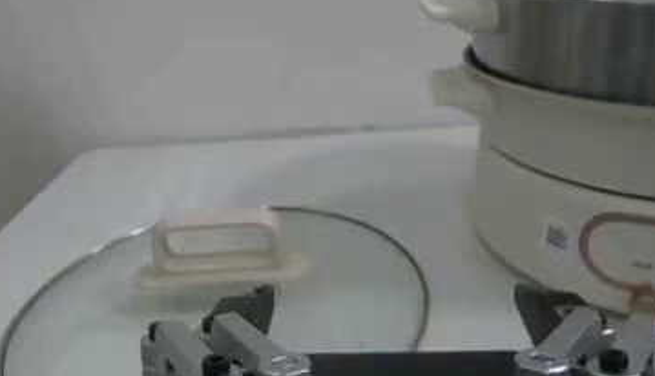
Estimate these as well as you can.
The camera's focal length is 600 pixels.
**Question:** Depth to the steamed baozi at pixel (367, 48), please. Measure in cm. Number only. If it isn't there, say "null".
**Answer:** null

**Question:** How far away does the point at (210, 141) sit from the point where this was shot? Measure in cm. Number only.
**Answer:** 76.1

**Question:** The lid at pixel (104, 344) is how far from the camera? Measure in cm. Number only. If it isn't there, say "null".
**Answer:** 40.2

